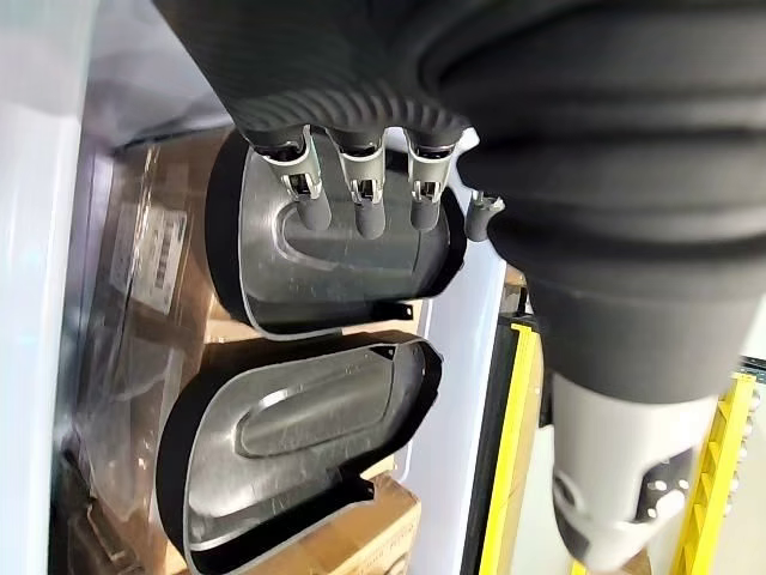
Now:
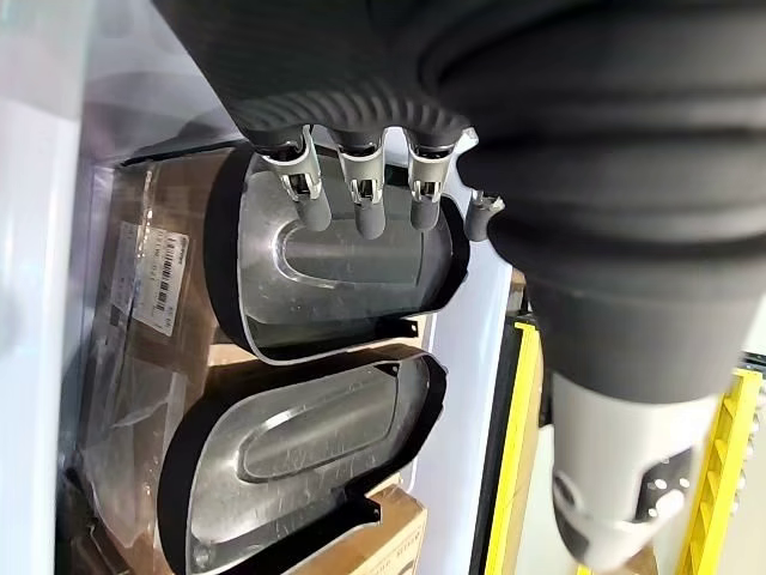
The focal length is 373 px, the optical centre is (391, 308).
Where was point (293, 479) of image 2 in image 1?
[289, 457]
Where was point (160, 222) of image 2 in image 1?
[160, 201]
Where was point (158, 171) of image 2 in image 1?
[159, 152]
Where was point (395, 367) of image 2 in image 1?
[391, 350]
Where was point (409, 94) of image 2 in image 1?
on the gripper
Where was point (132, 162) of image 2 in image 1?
[133, 143]
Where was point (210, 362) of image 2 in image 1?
[206, 339]
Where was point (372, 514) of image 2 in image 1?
[366, 493]
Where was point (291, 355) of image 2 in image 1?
[290, 330]
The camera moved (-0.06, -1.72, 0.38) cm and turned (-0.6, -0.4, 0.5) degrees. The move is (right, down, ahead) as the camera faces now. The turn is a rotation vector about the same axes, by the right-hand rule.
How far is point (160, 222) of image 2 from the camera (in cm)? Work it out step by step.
In image 1: (160, 201)
Lens distortion: small
Corrected for the turn = (160, 201) rotated by (0.6, 0.4, -0.5) degrees = (162, 199)
Parallax in y = 199 - 222 = -23 px
Pixels from centre = 199 - 308 = -109 px
Depth = (focal length · move down - pixels from centre · move ahead) / parallax = (373 · (-1.72) - (-109) · 0.38) / (-23) = (-641.56 - (-41.42)) / (-23) = -600.14 / (-23) = 26.1 cm
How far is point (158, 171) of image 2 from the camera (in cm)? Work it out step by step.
In image 1: (159, 152)
Lens distortion: small
Corrected for the turn = (159, 152) rotated by (0.6, 0.4, -0.5) degrees = (160, 150)
Parallax in y = 150 - 171 = -21 px
Pixels from centre = 150 - 308 = -158 px
Depth = (focal length · move down - pixels from centre · move ahead) / parallax = (373 · (-1.72) - (-158) · 0.38) / (-21) = (-641.56 - (-60.04)) / (-21) = -581.52 / (-21) = 27.7 cm
